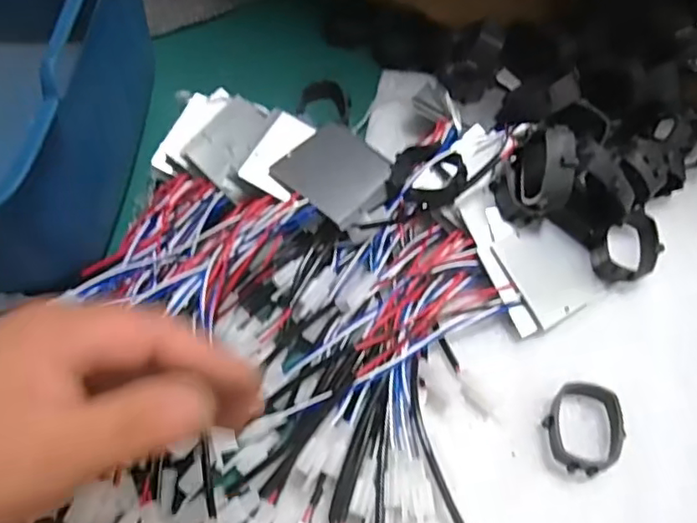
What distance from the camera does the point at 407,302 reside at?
377 mm

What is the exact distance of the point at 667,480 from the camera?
340 millimetres

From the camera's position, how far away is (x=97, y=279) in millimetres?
395

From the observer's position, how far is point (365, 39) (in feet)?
1.702

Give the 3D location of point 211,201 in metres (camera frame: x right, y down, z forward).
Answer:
(-0.097, -0.042, 0.422)

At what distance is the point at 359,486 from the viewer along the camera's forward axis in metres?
0.324

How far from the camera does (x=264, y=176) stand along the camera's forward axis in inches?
15.31

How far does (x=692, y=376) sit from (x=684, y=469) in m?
0.058

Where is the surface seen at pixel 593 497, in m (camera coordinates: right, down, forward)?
(0.136, 0.131, 0.336)

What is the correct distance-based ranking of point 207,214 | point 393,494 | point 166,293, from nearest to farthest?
point 393,494, point 166,293, point 207,214

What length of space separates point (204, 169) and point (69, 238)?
99 millimetres

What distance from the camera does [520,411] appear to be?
358mm

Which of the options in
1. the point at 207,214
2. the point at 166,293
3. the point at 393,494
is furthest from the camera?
the point at 207,214

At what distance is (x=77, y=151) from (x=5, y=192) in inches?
3.19

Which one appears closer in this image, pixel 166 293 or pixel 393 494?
pixel 393 494

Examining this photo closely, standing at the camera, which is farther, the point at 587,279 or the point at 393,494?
the point at 587,279

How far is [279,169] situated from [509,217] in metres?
0.153

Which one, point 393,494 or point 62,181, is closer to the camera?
point 393,494

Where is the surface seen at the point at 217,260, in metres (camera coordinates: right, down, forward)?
(-0.080, -0.001, 0.366)

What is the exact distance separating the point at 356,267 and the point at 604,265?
15.6cm

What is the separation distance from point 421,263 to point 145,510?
0.708 feet

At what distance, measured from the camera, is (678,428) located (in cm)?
35.5

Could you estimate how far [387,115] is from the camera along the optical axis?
1.515ft
